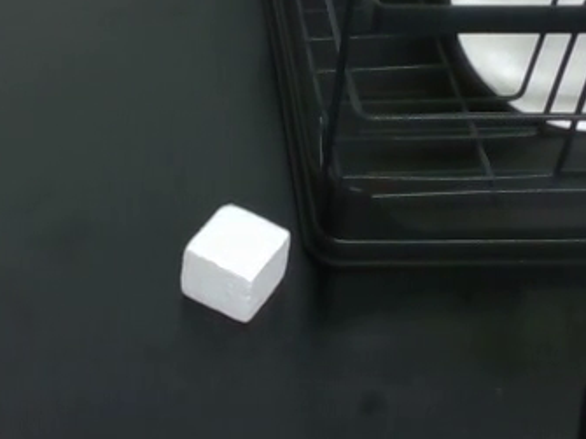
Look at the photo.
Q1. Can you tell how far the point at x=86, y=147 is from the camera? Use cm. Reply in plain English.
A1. From the lens, the point at x=86, y=147 is about 54.5 centimeters away.

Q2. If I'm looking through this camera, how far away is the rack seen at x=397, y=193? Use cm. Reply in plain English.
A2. The picture puts the rack seen at x=397, y=193 at a depth of 48.1 centimeters.

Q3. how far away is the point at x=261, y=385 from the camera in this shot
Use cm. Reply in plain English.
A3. The range from the camera to the point at x=261, y=385 is 43.4 centimeters.

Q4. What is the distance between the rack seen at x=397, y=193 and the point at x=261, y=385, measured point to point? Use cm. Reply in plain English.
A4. The 3D distance between the rack seen at x=397, y=193 and the point at x=261, y=385 comes to 11.1 centimeters.

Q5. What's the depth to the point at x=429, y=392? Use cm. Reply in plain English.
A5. In this image, the depth of the point at x=429, y=392 is roughly 43.7 centimeters.

